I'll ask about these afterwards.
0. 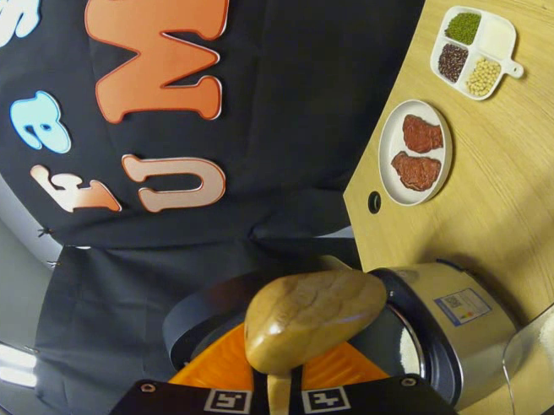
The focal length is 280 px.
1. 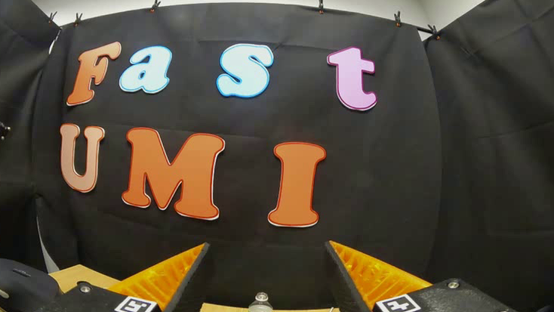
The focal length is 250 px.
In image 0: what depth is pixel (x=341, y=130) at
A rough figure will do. Looks like 66 centimetres.
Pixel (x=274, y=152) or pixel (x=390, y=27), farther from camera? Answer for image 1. That would be pixel (x=390, y=27).
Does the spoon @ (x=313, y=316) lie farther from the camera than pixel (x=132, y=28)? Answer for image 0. Nope.
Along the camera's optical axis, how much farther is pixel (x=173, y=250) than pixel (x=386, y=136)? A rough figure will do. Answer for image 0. About 54 centimetres.
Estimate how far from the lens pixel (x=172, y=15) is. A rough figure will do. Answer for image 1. Roughly 85 centimetres.
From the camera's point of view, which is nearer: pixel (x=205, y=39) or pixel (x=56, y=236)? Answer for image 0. Should be pixel (x=205, y=39).
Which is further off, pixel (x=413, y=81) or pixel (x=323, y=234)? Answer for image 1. Pixel (x=413, y=81) is the farther one.
